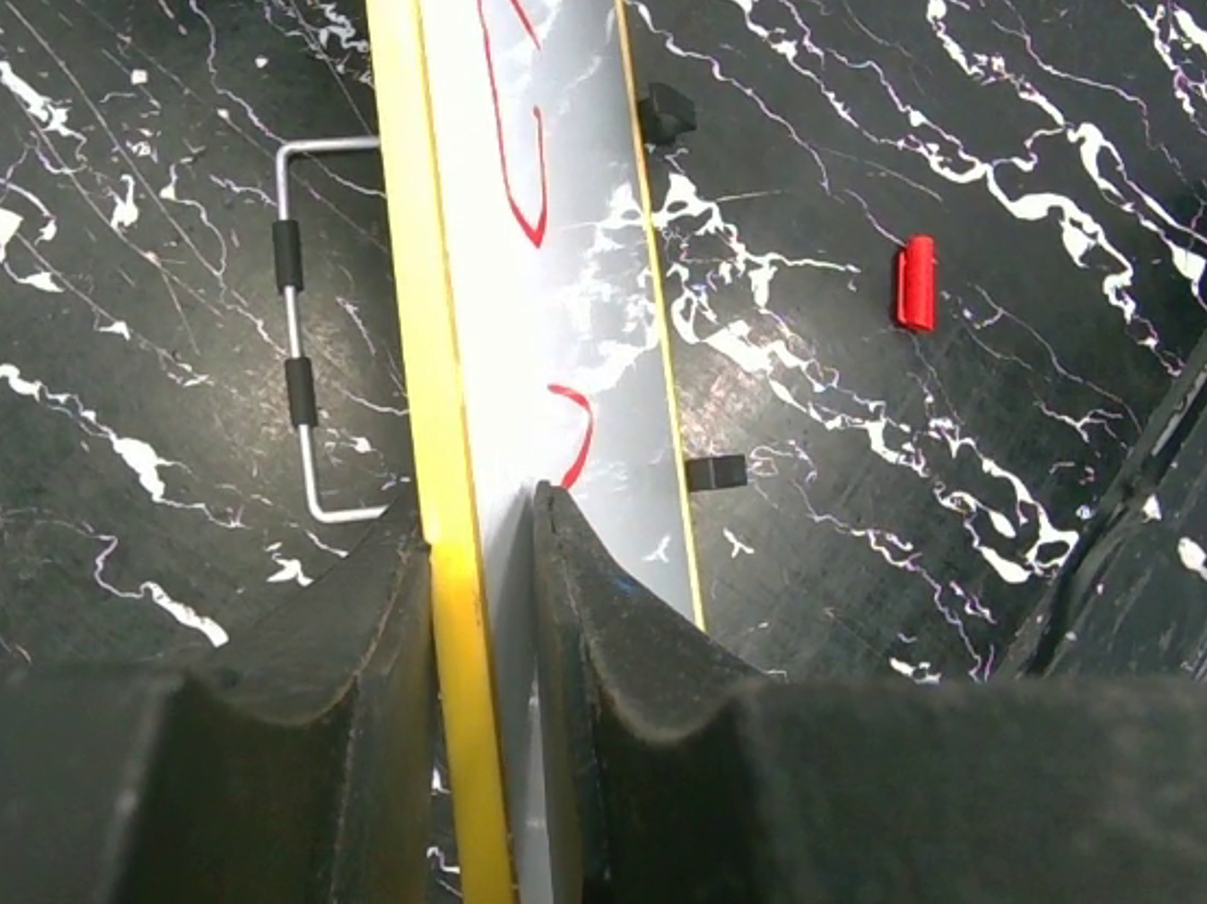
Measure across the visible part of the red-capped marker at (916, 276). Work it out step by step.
Real size ≈ 4.2 cm
Edge pixels: (914, 330), (919, 236)
Size in the image = √((919 - 914)² + (330 - 236)²) = 94 px
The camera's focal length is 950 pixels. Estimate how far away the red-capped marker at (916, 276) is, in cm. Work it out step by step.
Distance = focal length × real size / size in the image = 950 × 4.2 / 94 = 42.4 cm
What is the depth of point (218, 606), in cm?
36.4
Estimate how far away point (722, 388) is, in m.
0.41
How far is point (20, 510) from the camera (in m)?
0.35
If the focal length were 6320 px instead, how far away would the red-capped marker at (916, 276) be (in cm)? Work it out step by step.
Distance = focal length × real size / size in the image = 6320 × 4.2 / 94 = 282.4 cm
